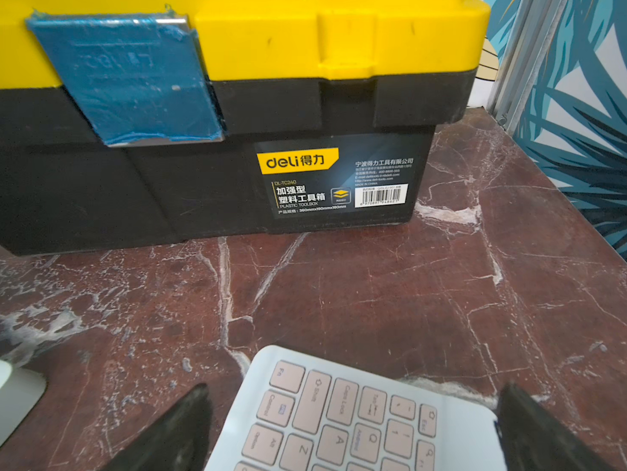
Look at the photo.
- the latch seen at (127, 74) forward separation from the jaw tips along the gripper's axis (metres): 0.090
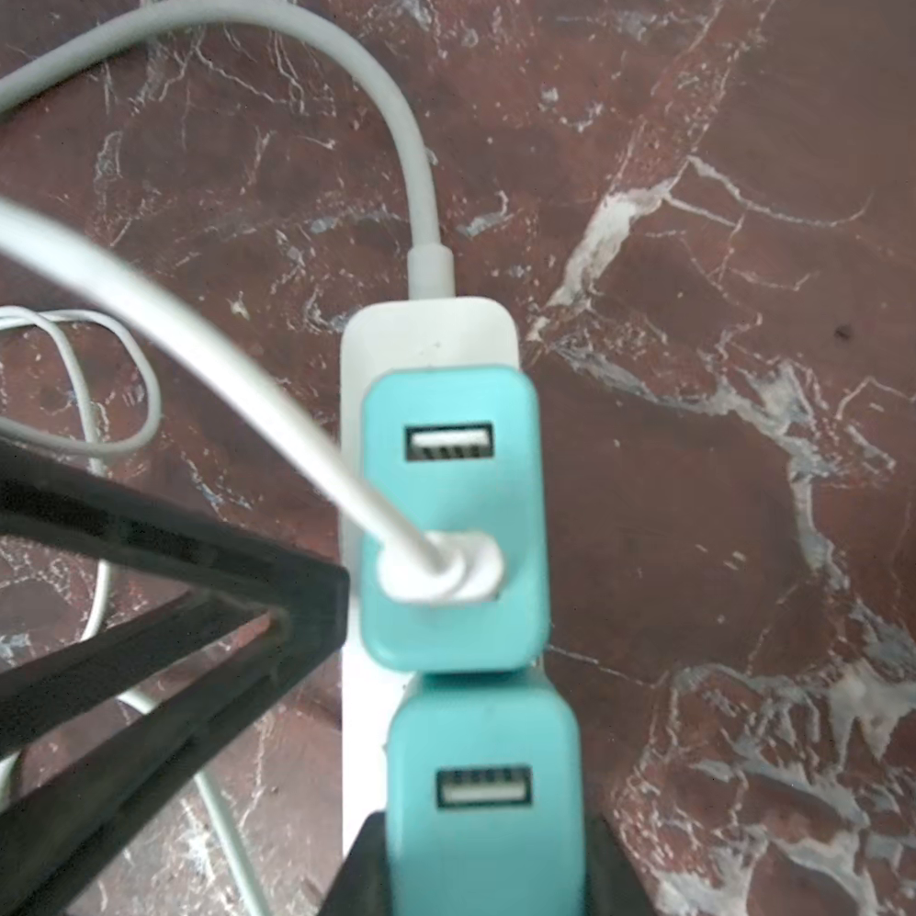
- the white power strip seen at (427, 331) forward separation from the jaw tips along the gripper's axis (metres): 0.076
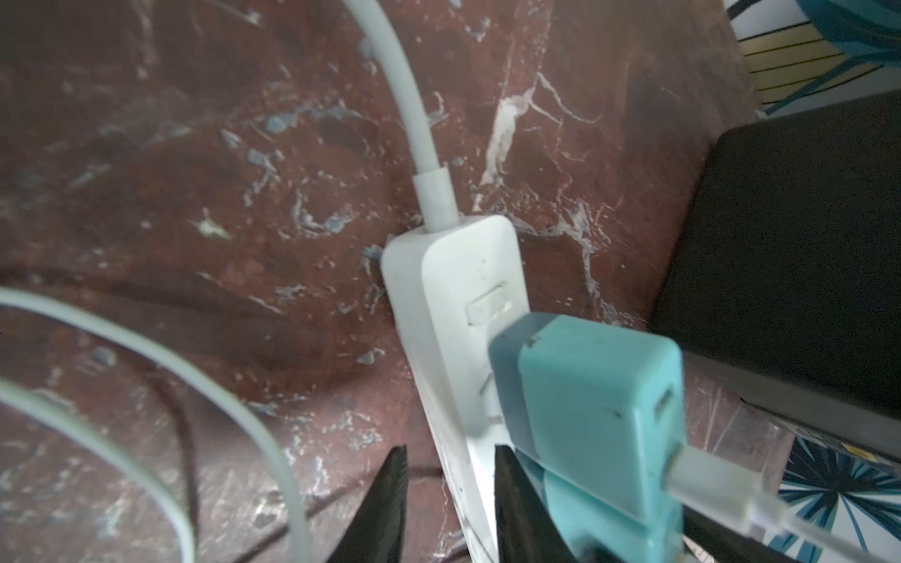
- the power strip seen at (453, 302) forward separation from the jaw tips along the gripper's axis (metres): 0.018
